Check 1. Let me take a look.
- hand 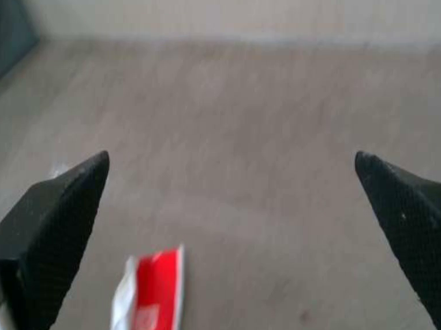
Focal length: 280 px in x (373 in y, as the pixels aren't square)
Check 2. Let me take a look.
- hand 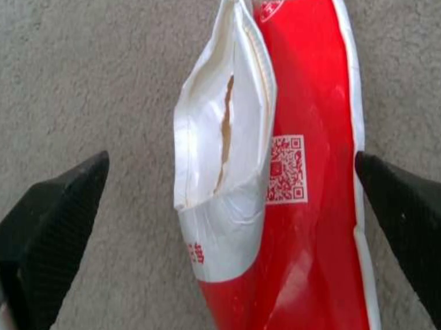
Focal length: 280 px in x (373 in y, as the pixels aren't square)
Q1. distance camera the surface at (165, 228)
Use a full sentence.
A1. The estimated depth of the surface at (165, 228) from the camera is 151mm.

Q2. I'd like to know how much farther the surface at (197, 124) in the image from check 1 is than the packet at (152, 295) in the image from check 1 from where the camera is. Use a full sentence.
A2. The depth of the surface at (197, 124) in the image from check 1 exceeds that of the packet at (152, 295) in the image from check 1 by 175mm.

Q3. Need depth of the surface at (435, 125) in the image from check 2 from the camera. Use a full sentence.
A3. Looking through the camera, the surface at (435, 125) in the image from check 2 is about 143mm away.

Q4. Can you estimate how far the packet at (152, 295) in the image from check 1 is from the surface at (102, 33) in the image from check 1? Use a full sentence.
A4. The estimated distance from the packet at (152, 295) in the image from check 1 to the surface at (102, 33) in the image from check 1 is 694mm.

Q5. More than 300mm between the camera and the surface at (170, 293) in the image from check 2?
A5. No.

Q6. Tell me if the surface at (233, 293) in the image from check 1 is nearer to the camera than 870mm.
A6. Yes.

